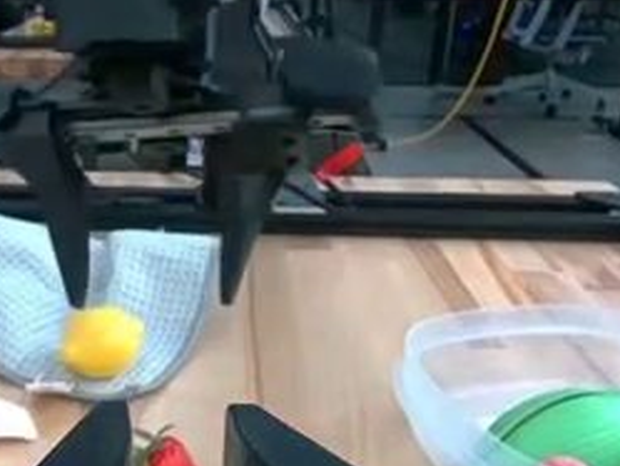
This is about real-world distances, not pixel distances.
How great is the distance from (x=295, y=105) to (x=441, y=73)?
4.50 metres

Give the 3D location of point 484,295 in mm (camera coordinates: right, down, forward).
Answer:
(125, 48, 650)

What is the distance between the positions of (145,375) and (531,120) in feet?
14.30

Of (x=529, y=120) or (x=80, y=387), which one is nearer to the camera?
(x=80, y=387)

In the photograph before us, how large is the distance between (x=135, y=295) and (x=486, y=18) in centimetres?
395.4

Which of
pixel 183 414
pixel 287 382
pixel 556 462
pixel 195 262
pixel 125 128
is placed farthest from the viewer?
pixel 195 262

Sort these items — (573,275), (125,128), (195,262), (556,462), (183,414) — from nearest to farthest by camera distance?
(125,128) < (556,462) < (183,414) < (195,262) < (573,275)

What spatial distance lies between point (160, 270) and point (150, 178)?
12.16 inches

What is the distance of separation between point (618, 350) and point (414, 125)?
3907mm

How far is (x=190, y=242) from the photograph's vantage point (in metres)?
0.58

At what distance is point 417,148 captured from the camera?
395.6 cm

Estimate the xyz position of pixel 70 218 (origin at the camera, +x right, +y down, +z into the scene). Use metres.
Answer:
(-0.103, -0.007, 0.340)

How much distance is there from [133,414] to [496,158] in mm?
3573

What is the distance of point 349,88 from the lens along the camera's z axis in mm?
362

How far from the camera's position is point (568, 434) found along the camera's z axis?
40.0cm

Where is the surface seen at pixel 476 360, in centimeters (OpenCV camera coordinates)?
(9.2, 7.3, 49.3)

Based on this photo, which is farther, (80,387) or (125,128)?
(80,387)

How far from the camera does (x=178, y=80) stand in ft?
1.06

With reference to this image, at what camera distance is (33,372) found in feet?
1.53

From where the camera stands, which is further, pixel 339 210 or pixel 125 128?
pixel 339 210

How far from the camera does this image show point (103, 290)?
539 mm

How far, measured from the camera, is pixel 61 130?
1.103ft

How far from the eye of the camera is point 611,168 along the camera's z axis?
385.4 cm
